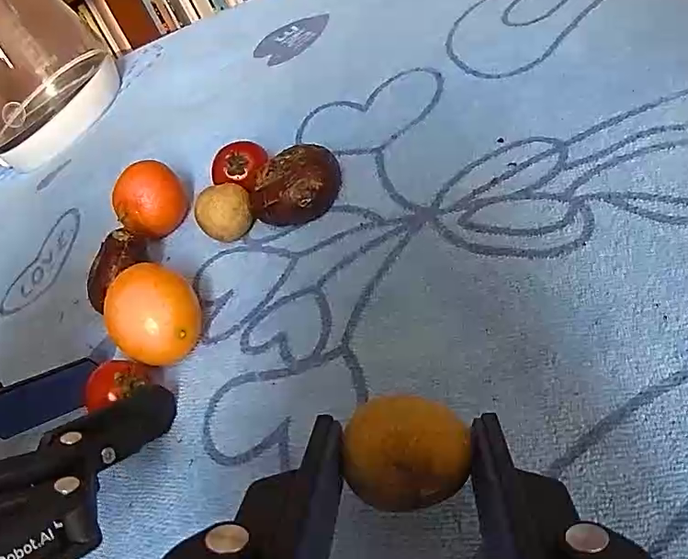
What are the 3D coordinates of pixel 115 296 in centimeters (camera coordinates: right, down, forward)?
(-8.7, 0.6, 20.3)

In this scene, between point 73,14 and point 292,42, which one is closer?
point 292,42

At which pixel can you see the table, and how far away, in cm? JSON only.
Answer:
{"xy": [687, 231], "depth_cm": 15.5}

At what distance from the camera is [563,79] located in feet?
0.76

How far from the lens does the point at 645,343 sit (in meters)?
0.14

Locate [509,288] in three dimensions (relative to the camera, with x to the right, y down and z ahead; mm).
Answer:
(51, 3, 170)

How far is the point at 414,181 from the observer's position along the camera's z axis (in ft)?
0.73

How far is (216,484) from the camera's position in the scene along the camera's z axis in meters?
0.17

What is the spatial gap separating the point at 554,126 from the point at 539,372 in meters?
0.11

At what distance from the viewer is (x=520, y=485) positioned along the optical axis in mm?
87

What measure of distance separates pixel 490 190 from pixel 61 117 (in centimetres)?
41.2

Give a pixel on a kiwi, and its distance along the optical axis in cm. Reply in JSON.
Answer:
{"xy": [406, 451], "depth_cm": 10.8}

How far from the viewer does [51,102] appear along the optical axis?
438 mm

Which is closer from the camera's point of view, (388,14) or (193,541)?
(193,541)

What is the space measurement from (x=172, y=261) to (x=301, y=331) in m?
0.10

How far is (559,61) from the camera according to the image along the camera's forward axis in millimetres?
240

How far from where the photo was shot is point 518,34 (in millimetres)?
269

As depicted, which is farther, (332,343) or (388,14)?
(388,14)

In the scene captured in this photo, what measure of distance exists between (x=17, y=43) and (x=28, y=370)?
32.3cm
